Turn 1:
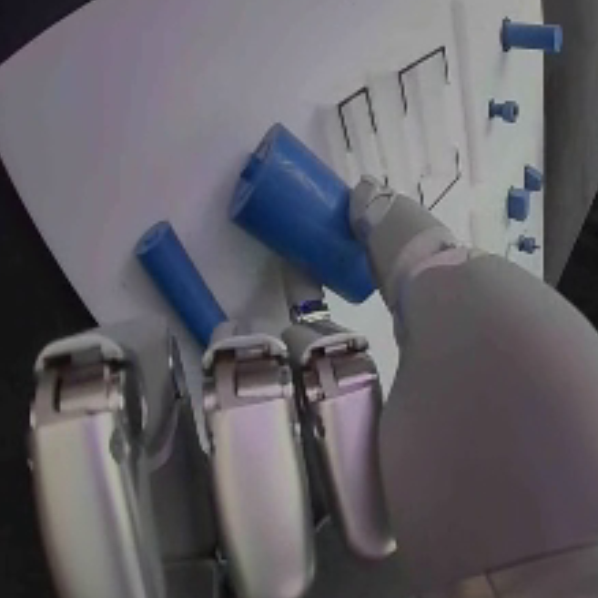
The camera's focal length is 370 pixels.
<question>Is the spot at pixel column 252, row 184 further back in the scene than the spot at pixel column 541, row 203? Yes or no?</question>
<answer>no</answer>
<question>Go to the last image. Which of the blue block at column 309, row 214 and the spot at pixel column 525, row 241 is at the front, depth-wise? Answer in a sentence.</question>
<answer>It looks like the blue block at column 309, row 214 is nearer.</answer>
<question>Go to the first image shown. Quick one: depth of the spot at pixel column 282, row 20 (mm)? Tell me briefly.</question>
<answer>Looks like 135 millimeters.</answer>
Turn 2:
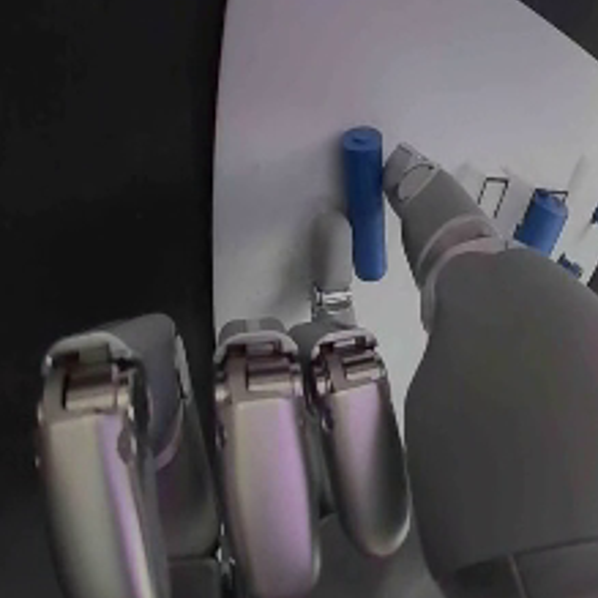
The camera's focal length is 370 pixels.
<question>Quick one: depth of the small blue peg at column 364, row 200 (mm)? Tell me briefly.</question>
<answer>129 millimeters or so.</answer>
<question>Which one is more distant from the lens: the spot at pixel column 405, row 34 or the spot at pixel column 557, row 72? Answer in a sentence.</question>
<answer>The farther one is the spot at pixel column 557, row 72.</answer>
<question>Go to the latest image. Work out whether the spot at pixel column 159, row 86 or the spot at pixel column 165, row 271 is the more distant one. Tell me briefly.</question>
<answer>The spot at pixel column 165, row 271 is farther.</answer>
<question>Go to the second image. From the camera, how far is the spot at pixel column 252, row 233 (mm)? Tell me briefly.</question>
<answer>That's 132 millimeters.</answer>
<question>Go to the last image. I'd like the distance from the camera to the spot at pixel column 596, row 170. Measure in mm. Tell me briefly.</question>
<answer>Roughly 200 millimeters.</answer>
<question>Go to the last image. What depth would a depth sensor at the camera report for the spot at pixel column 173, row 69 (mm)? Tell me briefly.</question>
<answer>Roughly 97 millimeters from the viewpoint.</answer>
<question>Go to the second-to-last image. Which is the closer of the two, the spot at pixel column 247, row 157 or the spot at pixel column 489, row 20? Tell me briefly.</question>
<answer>It's the spot at pixel column 247, row 157.</answer>
